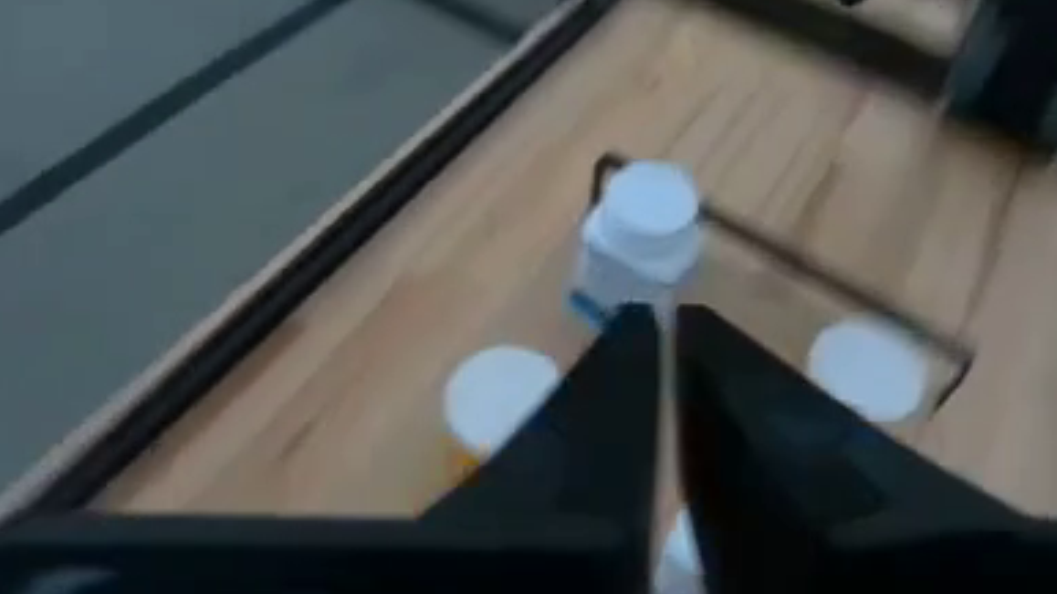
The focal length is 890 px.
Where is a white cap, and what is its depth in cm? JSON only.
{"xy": [866, 357], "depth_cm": 34.9}
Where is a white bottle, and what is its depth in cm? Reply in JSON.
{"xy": [639, 228], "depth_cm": 37.5}
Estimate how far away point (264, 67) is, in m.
1.939
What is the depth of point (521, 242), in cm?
64.2
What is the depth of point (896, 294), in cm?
65.1
